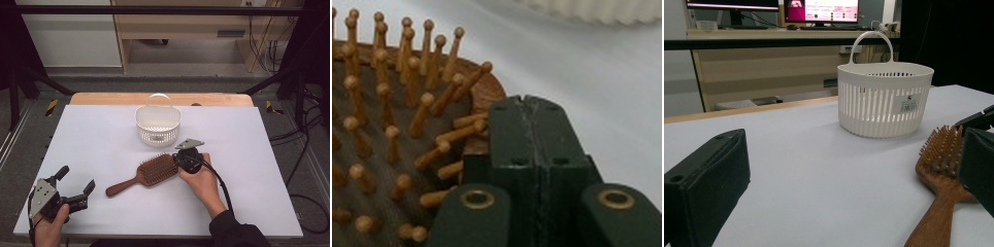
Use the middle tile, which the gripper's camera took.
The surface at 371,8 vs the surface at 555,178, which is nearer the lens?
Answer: surface at 555,178
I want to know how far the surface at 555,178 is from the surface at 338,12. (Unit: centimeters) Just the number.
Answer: 12.1
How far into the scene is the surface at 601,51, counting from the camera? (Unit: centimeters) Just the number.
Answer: 15.1
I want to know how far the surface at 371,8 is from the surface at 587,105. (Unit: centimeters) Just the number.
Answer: 8.8
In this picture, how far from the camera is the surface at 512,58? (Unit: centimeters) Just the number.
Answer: 14.7
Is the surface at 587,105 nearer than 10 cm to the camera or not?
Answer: no
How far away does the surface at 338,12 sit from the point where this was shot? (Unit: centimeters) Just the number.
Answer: 15.5
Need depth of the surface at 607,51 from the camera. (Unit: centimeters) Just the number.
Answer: 15.1
